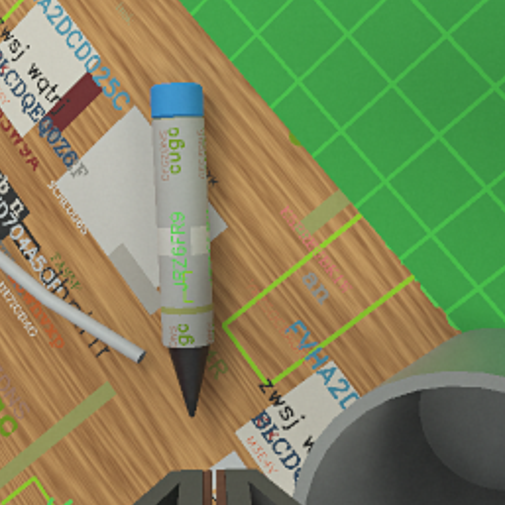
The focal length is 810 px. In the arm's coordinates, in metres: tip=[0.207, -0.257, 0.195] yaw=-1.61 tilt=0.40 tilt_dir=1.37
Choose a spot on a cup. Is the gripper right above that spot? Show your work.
Cup: at (492, 474)
Where the gripper would land: (385, 312)
Error right in the image: about 0.034 m
Error up in the image: about -0.048 m
Image right, in the arm's axes = (cos(yaw), sin(yaw)) = (cos(-1.61), sin(-1.61)) = (-0.039, -0.999)
Image up, in the arm's axes = (-sin(yaw), cos(yaw)) = (0.999, -0.039)
Move = error right * image right + error up * image up = 0.034 * (-0.039, -0.999) + (-0.048) * (0.999, -0.039) = (-0.049, -0.032) m
Target = tip + move = (0.207, -0.257) + (-0.049, -0.032) = (0.158, -0.289) m
Distance to move = sqrt((-0.049)^2 + (-0.032)^2) = 0.059 m
Lined up (within 0.02 m)? 0.059 >= 0.02, so no
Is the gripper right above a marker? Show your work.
Marker: at (183, 232)
Where the gripper would land: (385, 312)
Error right in the image: about -0.064 m
Error up in the image: about 0.027 m
Image right, in the arm's axes = (cos(yaw), sin(yaw)) = (cos(-1.61), sin(-1.61)) = (-0.039, -0.999)
Image up, in the arm's axes = (-sin(yaw), cos(yaw)) = (0.999, -0.039)
Move = error right * image right + error up * image up = -0.064 * (-0.039, -0.999) + 0.027 * (0.999, -0.039) = (0.029, 0.063) m
Target = tip + move = (0.207, -0.257) + (0.029, 0.063) = (0.236, -0.194) m
Distance to move = sqrt(0.029^2 + 0.063^2) = 0.069 m
Lined up (within 0.02 m)? 0.069 >= 0.02, so no
